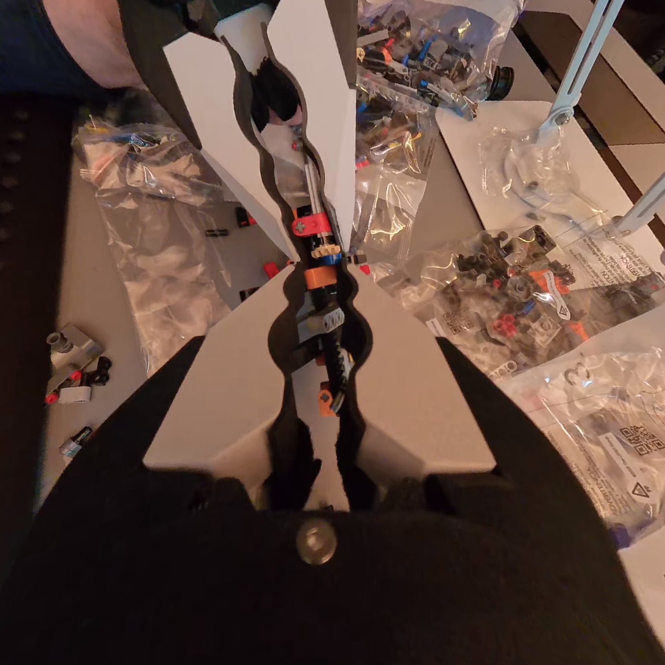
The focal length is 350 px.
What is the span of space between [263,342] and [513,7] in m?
0.452

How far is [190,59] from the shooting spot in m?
0.125

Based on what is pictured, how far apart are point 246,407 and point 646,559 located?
255 millimetres

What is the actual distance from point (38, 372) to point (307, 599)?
0.218 metres

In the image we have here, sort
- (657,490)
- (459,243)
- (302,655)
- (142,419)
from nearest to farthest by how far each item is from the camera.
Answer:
(302,655) < (142,419) < (657,490) < (459,243)

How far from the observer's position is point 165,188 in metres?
0.232

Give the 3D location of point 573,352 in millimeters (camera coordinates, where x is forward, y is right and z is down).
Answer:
(252, 168, 12)

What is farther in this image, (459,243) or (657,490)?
(459,243)

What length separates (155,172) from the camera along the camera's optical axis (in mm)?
224

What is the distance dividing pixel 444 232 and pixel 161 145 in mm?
227

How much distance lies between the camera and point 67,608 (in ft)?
0.148

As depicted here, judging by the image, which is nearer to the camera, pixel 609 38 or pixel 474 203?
pixel 474 203

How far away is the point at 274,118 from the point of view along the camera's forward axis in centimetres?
18.2

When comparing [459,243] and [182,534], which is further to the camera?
[459,243]

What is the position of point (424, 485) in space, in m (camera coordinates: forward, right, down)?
(0.065, 0.016, 0.027)

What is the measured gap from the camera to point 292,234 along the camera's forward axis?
0.475 ft

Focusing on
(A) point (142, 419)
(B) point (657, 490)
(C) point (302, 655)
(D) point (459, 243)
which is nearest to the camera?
(C) point (302, 655)

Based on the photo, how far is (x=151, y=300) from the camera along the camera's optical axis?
0.217 m

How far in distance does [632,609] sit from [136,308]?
0.237m

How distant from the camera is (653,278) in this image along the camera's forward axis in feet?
0.885

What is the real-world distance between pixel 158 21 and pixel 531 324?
0.279 meters

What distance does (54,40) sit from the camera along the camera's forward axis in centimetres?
19.1

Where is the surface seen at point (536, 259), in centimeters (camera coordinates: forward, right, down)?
(27.4, 16.0, -6.0)
